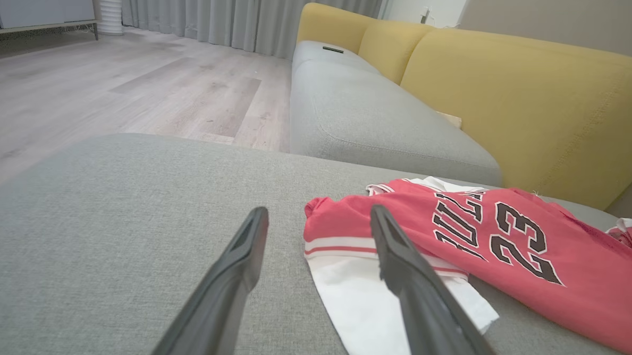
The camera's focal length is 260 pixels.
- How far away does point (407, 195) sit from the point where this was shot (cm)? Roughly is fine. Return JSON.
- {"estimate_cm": 27}
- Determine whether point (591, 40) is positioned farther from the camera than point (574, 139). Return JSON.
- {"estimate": true}
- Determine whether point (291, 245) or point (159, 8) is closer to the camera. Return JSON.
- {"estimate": "point (291, 245)"}
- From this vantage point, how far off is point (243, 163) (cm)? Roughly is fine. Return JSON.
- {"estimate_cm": 35}
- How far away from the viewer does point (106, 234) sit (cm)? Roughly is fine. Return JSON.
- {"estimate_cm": 21}
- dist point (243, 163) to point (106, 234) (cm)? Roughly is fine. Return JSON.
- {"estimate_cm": 18}
